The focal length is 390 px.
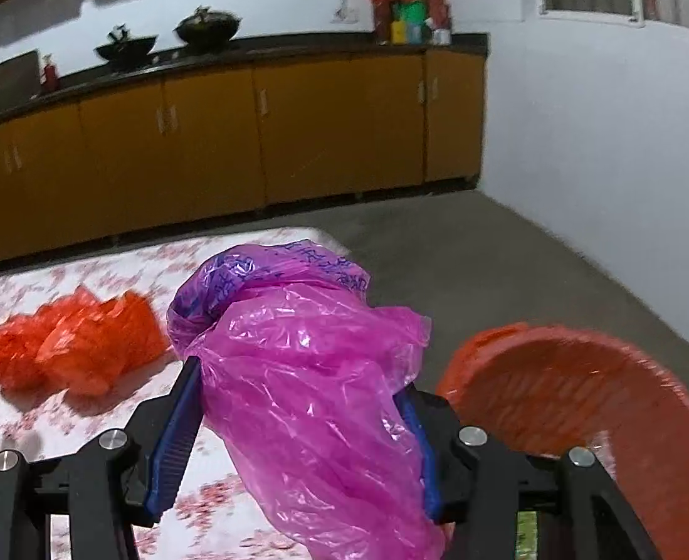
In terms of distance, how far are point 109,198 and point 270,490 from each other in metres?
1.721

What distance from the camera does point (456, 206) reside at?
1873mm

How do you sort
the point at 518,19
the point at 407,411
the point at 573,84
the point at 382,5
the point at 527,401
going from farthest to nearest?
the point at 382,5 → the point at 518,19 → the point at 573,84 → the point at 527,401 → the point at 407,411

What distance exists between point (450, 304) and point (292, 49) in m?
1.171

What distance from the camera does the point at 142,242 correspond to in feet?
5.209

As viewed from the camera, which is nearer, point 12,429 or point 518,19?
point 12,429

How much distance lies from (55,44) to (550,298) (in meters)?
2.602

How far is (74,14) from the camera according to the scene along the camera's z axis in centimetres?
130.2

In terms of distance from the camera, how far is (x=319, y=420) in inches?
3.59

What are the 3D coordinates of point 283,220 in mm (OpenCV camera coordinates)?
(-278, -272, 1735)

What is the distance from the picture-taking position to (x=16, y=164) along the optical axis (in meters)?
1.179

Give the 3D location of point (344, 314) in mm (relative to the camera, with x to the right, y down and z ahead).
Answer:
(0, 9, 102)

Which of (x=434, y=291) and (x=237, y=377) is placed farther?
(x=434, y=291)

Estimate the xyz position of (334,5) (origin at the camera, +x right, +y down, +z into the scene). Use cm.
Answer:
(-0.6, -153.0, 177.3)

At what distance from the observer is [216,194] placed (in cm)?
160.3

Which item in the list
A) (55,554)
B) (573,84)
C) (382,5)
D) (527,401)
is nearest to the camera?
(55,554)

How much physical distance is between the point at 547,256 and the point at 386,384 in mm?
1595

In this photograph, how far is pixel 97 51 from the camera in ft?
4.175

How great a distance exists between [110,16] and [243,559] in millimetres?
2276

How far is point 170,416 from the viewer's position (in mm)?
79

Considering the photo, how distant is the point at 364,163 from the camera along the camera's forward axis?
1757mm

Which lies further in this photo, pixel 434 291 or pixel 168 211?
pixel 168 211

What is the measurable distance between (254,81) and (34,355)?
1465mm
